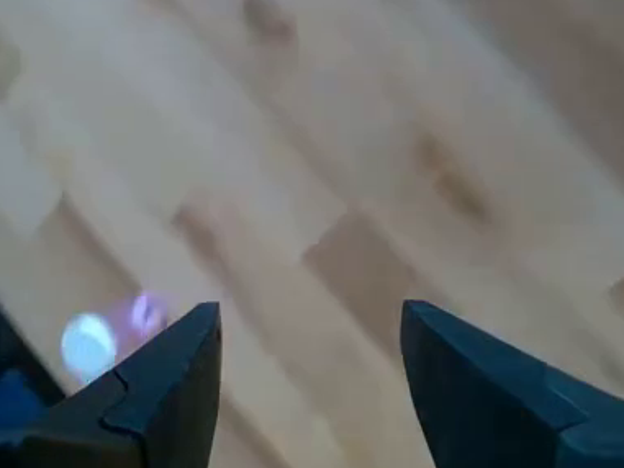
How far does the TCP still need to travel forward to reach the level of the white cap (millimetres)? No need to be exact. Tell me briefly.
190 millimeters forward.
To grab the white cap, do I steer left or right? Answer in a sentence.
It's left for the white cap.
